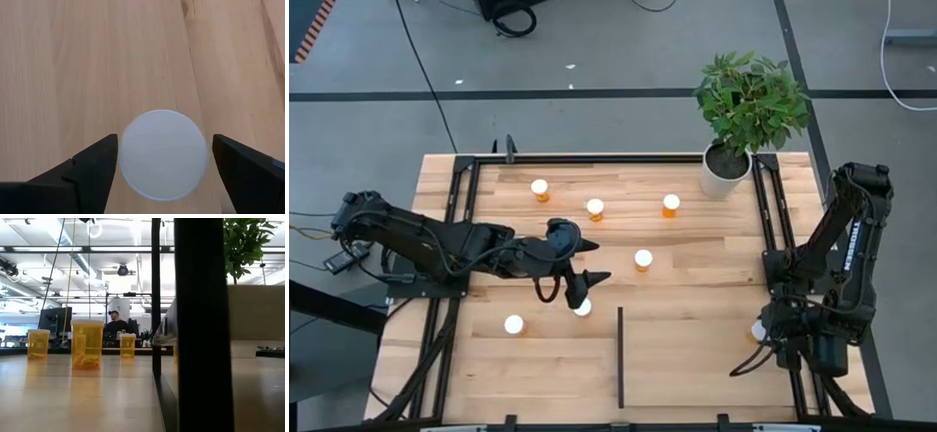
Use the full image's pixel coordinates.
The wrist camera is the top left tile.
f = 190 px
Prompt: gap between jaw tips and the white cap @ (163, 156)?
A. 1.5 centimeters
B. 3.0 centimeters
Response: A

